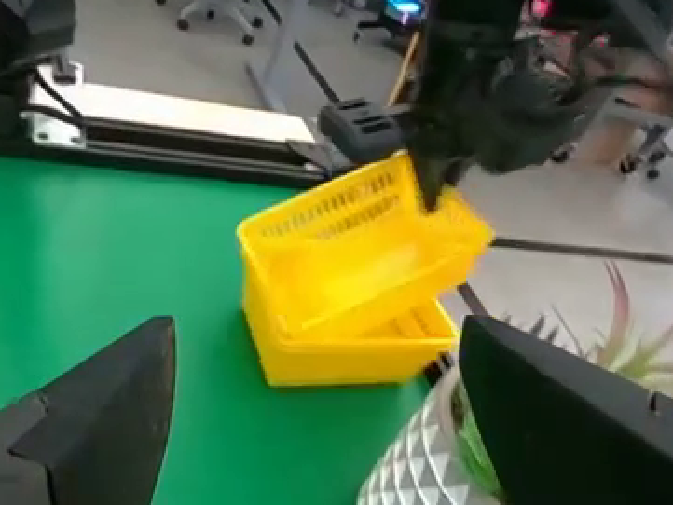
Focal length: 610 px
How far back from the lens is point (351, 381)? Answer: 18.9 in.
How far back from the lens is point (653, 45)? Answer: 13.1 in.
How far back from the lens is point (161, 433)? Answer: 3.6 in.
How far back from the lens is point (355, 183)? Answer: 18.3 in.
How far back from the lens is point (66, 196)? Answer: 21.2 in.
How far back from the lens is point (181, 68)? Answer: 124.9 in.
